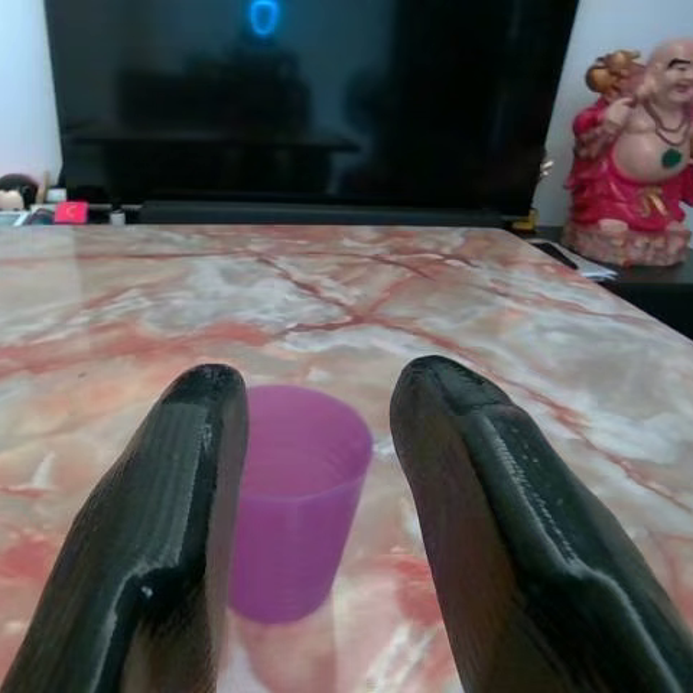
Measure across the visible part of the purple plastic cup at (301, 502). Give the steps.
Physical size ≈ 10.0 cm
Edge pixels: (290, 621), (313, 389)
Size in pixels = √((313 − 290)² + (621 − 389)²) = 233 px
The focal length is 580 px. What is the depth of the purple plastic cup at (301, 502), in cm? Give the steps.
Distance = focal length × physical size / size in pixels = 580 × 10.0 / 233 = 24.9 cm
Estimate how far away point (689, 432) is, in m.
0.393
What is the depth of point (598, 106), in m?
1.211
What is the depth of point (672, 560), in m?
0.288
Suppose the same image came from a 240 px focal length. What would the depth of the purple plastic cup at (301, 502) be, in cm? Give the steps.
Distance = focal length × physical size / size in pixels = 240 × 10.0 / 233 = 10.3 cm
